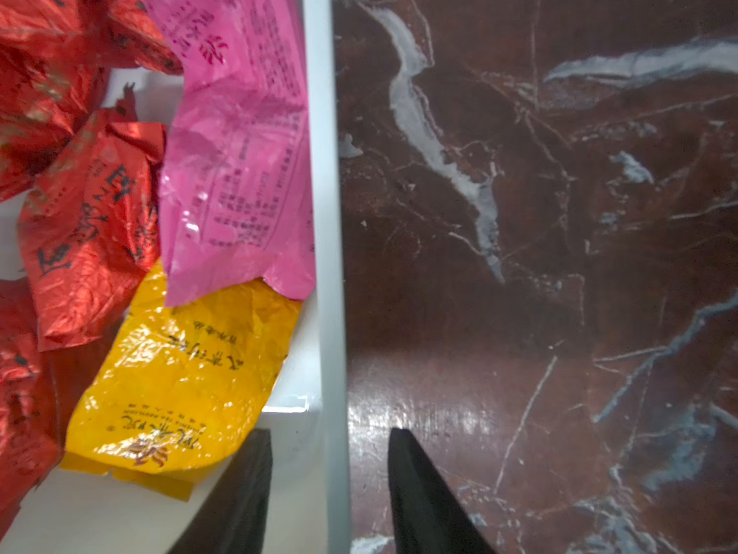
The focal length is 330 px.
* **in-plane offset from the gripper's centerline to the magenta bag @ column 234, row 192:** 2.6 centimeters left, 6.4 centimeters up
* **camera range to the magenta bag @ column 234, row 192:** 8.8 centimeters
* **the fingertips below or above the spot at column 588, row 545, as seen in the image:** above
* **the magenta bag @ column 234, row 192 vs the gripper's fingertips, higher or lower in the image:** higher
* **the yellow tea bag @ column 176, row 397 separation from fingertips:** 6.0 centimeters
